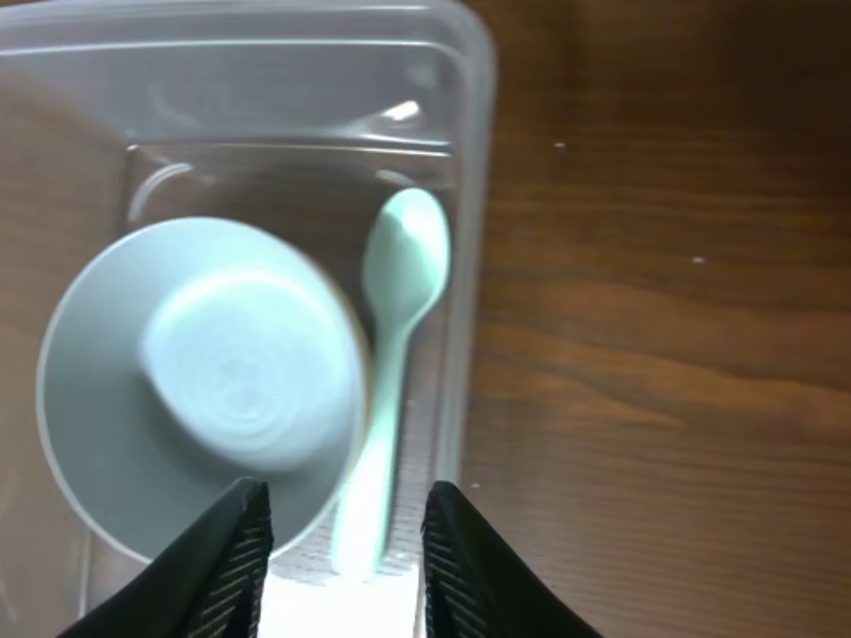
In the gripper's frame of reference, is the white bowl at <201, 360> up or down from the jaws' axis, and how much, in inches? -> down: 2 inches
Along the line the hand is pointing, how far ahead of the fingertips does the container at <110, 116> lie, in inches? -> 7 inches
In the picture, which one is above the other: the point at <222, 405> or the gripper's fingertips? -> the point at <222, 405>
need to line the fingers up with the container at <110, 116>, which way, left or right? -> left
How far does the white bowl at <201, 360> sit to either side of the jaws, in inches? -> left: 2 inches
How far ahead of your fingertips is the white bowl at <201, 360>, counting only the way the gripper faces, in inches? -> 5 inches
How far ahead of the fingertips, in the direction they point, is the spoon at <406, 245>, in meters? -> 0.15 meters
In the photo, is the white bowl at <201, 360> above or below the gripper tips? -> above
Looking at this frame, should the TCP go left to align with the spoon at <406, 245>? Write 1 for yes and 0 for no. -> 0
